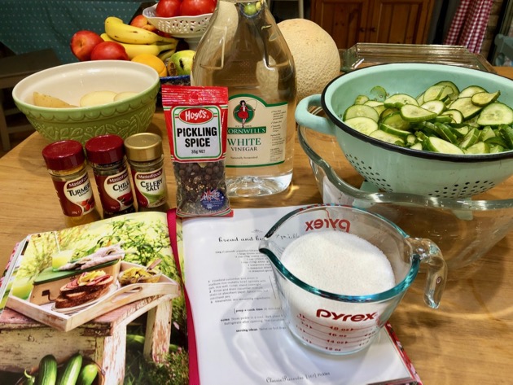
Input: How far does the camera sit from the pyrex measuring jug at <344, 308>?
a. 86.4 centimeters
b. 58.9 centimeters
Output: b
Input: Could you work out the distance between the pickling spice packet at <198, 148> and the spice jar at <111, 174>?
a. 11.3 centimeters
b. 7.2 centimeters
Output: a
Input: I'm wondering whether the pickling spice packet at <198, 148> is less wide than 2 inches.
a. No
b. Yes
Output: a
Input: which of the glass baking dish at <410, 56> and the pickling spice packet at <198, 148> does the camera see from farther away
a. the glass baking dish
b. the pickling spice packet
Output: a
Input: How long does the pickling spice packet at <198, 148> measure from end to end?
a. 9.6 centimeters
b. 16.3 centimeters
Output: b
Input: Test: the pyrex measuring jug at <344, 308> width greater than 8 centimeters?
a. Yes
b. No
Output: a
